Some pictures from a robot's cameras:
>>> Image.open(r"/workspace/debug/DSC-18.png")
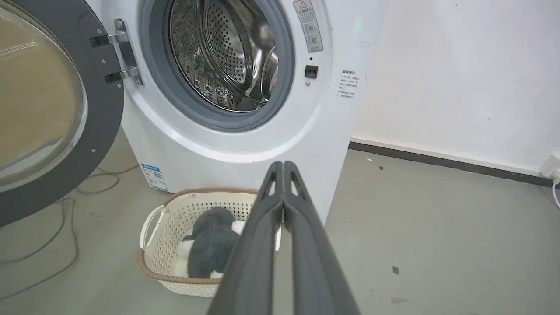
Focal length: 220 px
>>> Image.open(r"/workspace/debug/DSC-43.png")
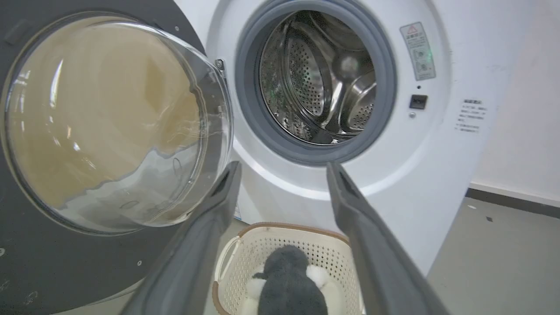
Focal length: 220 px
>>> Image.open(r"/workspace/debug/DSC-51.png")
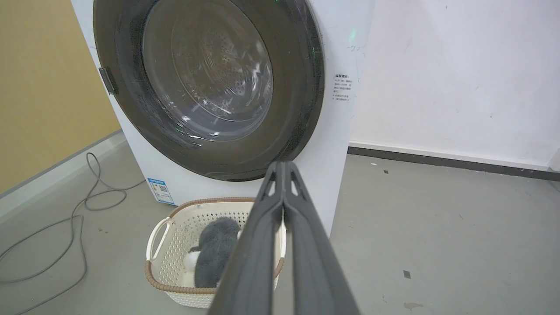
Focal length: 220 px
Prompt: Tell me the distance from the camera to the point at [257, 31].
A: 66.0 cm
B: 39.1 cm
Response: B

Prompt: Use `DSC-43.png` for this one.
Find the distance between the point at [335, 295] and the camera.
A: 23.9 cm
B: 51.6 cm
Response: B

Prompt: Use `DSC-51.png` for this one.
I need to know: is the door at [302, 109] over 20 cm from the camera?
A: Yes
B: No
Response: A

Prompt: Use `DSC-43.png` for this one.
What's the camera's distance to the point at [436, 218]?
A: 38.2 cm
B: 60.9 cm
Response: A

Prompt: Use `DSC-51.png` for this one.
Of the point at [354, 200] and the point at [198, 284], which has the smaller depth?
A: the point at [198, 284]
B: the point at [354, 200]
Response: A

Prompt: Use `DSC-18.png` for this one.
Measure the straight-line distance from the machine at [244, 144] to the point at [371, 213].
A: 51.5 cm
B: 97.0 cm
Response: A

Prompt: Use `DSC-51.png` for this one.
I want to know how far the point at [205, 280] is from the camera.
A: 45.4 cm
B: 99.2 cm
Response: A

